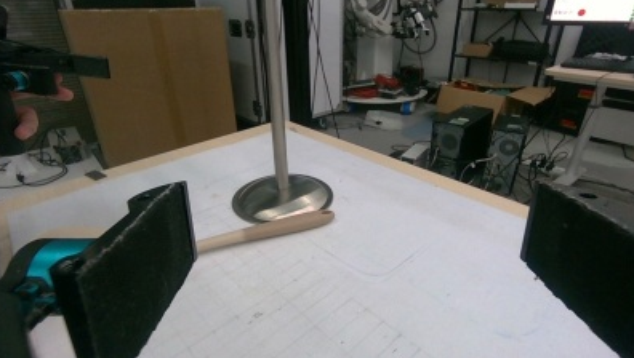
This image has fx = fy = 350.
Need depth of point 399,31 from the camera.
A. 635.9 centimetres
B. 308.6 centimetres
B
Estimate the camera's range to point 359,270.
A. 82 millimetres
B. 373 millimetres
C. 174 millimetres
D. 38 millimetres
B
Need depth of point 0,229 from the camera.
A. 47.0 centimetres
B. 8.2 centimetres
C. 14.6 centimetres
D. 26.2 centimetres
A
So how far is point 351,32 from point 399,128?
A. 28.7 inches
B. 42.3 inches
B
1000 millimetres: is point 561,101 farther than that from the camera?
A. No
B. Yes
B
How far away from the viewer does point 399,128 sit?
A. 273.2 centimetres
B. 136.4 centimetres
A
